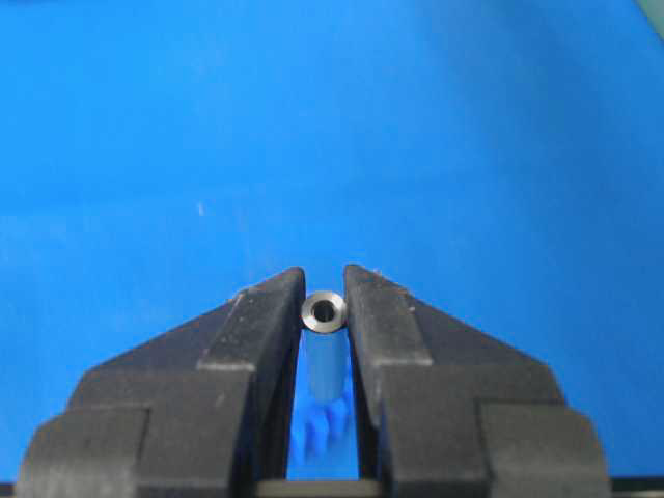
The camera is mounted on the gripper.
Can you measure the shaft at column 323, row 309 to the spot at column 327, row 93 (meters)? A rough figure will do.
0.24
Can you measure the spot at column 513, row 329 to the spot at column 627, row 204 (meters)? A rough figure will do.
0.10
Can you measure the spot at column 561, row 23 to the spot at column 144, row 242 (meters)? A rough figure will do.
0.28
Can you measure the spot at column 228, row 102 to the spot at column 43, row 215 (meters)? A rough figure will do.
0.11
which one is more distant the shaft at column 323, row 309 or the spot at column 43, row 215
spot at column 43, row 215
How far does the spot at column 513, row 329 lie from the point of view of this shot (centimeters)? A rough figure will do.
29
